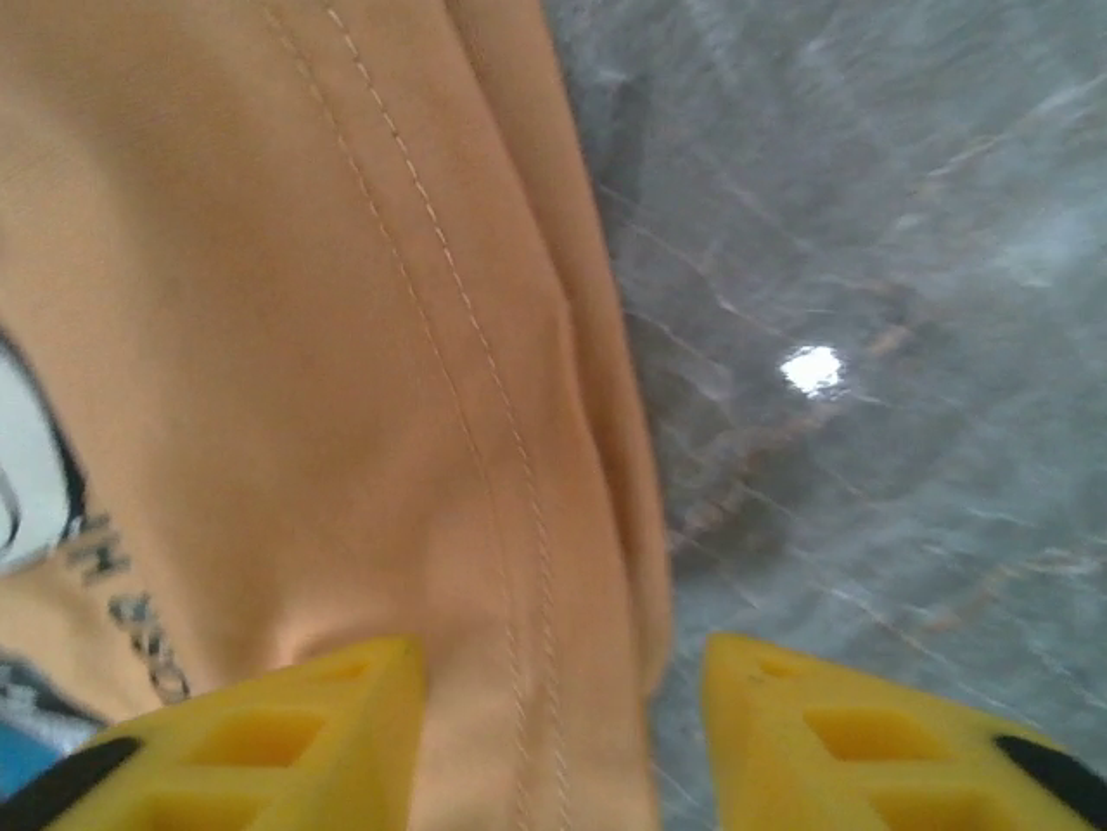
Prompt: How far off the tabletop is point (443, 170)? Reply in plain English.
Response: It's 0.000 m up.

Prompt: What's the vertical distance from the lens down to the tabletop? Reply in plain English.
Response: It's 0.087 m up.

